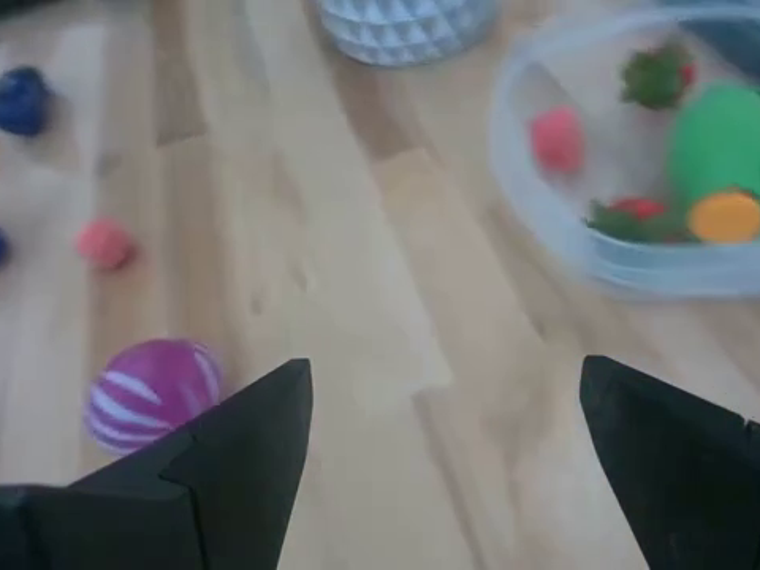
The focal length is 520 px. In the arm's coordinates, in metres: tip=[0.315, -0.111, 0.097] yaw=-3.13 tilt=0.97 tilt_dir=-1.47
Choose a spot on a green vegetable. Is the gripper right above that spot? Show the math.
Green vegetable: pixel (730, 151)
Spot straight below the gripper: (465, 498)
Offset right in the image: about 0.120 m
Offset up in the image: about 0.121 m
Image right, in the arm's axes = (cos(yaw), sin(yaw)) = (cos(-3.13), sin(-3.13)) = (-1.000, -0.012)
Image up, in the arm's axes = (-sin(yaw), cos(yaw)) = (0.012, -1.000)
Move = offset right * image right + offset up * image up = 0.120 * (-1.000, -0.012) + 0.121 * (0.012, -1.000) = (-0.119, -0.122) m
Goal = tip + move = (0.315, -0.111) + (-0.119, -0.122) = (0.196, -0.233) m
Distance to move = sqrt((-0.119)^2 + (-0.122)^2) = 0.170 m
Lined up (within 0.02 m)? 0.170 >= 0.02, so no
